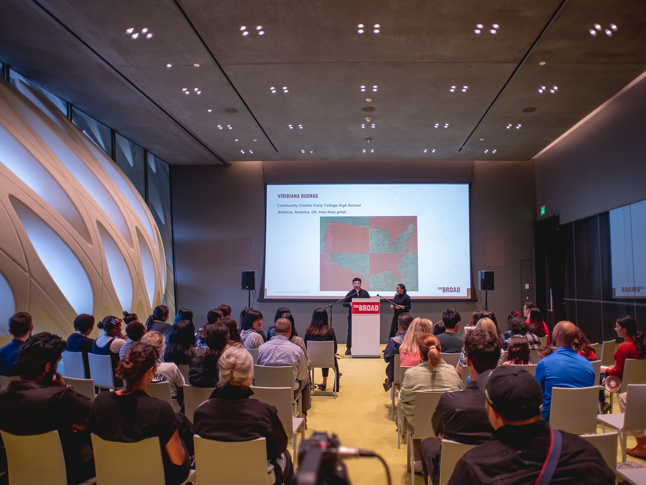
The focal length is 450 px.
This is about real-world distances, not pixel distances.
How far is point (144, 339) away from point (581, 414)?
3306mm

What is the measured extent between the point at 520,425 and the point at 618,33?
5685 mm

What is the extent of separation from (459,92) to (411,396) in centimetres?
528

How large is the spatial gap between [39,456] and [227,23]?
4.62 metres

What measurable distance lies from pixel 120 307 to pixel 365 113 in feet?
16.8

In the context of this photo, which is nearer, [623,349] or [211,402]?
[211,402]

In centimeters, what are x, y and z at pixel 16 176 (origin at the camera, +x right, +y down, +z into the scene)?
(-373, -81, 578)

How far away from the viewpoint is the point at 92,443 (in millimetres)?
2547

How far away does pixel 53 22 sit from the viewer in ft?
17.8

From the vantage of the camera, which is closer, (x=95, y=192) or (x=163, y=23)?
(x=163, y=23)

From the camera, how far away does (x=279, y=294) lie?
35.5 feet

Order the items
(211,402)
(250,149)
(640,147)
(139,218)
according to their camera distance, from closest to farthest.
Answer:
(211,402)
(640,147)
(139,218)
(250,149)

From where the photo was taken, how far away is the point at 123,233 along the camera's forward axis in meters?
7.76

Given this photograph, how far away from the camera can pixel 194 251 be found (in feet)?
37.2

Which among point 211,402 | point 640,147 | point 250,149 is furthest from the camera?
point 250,149

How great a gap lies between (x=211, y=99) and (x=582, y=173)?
7.10 meters

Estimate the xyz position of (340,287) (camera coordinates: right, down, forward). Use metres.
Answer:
(0.44, 1.05, 10.61)

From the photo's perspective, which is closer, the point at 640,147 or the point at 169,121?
the point at 640,147

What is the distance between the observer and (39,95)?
711cm

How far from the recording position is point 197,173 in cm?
1150

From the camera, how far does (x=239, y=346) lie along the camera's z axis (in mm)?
2700

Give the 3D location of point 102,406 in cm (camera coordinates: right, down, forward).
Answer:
(-110, 82, 235)

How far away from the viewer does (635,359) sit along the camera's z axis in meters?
4.05
